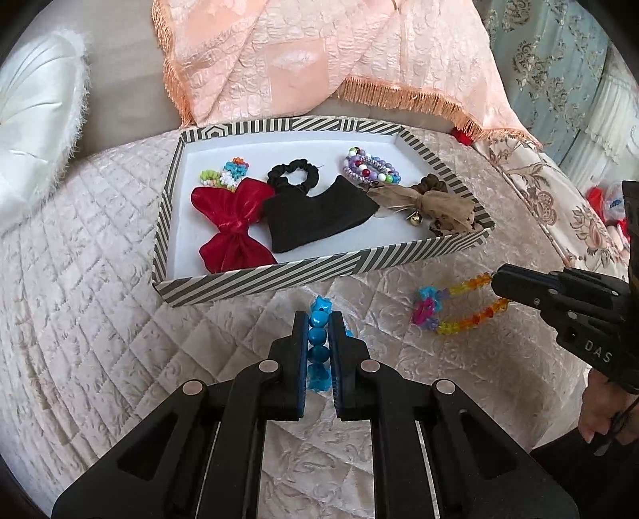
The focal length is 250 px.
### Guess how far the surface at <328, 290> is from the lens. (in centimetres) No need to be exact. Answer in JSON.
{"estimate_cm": 19}

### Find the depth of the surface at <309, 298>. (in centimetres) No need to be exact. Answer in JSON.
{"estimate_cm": 18}

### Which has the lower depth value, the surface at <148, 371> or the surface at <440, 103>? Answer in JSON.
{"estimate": "surface at <148, 371>"}

